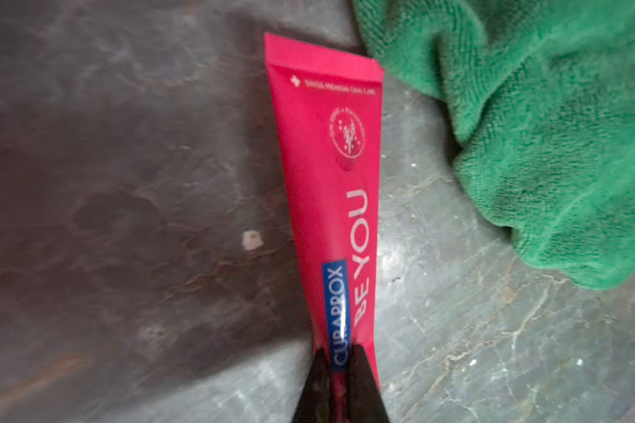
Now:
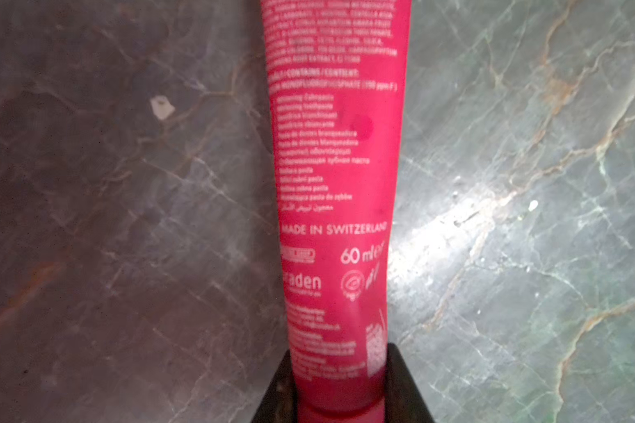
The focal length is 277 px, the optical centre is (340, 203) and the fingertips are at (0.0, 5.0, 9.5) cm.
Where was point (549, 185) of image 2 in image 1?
[484, 351]
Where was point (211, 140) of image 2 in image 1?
[283, 276]
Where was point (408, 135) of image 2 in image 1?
[420, 303]
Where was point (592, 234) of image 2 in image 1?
[496, 385]
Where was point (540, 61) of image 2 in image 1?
[504, 274]
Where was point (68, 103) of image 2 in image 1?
[165, 215]
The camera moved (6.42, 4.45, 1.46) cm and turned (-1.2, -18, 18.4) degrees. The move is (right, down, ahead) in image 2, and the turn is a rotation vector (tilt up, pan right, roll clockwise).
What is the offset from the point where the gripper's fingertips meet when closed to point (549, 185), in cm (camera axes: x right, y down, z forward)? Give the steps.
In image 1: (484, 351)
Lens distortion: small
Corrected for the turn = (484, 351) rotated by (1.2, 18, -18.4) degrees = (674, 302)
Parallax in x = 674 − 549 = 125 px
Pixels from centre = 674 − 340 = 334 px
Depth = (focal length × move right − pixels from centre × move ahead) ÷ parallax = (277 × 6.42 − 334 × 1.46) ÷ 125 = (1778.34 − 487.64) ÷ 125 = 1290.7 ÷ 125 = 10.3 cm
Right of the camera = (x − centre x) × depth ÷ focal length = (549 − 340) × 10.3 ÷ 277 = 7.8 cm
Down from the camera = (y − centre y) × depth ÷ focal length = (185 − 203) × 10.3 ÷ 277 = -0.7 cm
Offset = (right, down, depth) − fingertips = (7.8, -0.7, 10.3) − (0.0, 5.0, 9.5) = (7.8, -5.7, 0.8) cm
Would closing now pinch that exact spot? no
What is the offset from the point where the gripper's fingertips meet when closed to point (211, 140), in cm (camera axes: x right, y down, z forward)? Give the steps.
In image 1: (283, 276)
Lens distortion: small
Corrected for the turn = (283, 276) rotated by (1.2, 18, -18.4) degrees = (394, 270)
Parallax in x = 394 − 211 = 183 px
Pixels from centre = 394 − 340 = 54 px
Depth = (focal length × move right − pixels from centre × move ahead) ÷ parallax = (277 × 6.42 − 54 × 1.46) ÷ 183 = (1778.34 − 78.84) ÷ 183 = 1699.5 ÷ 183 = 9.3 cm
Right of the camera = (x − centre x) × depth ÷ focal length = (211 − 340) × 9.3 ÷ 277 = -4.3 cm
Down from the camera = (y − centre y) × depth ÷ focal length = (140 − 203) × 9.3 ÷ 277 = -2.1 cm
Offset = (right, down, depth) − fingertips = (-4.3, -2.1, 9.3) − (0.0, 5.0, 9.5) = (-4.3, -7.1, -0.2) cm
Would closing now pinch that exact spot? no
